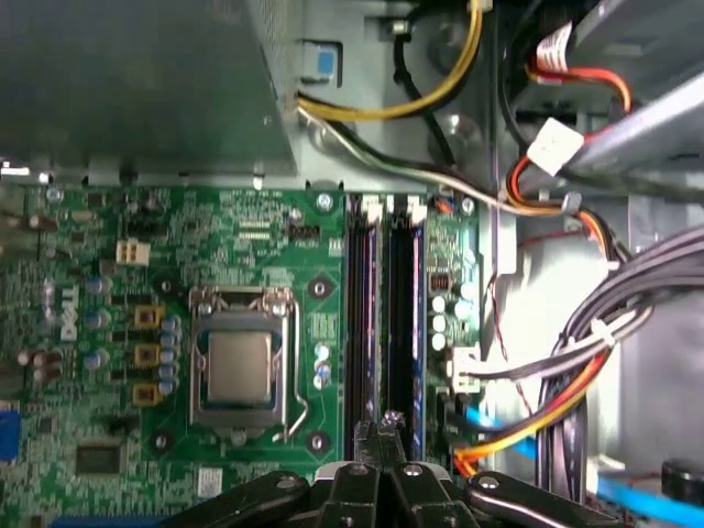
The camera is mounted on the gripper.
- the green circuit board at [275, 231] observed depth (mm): 218
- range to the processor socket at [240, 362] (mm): 208
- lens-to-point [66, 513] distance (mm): 205
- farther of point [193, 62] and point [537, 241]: point [537, 241]
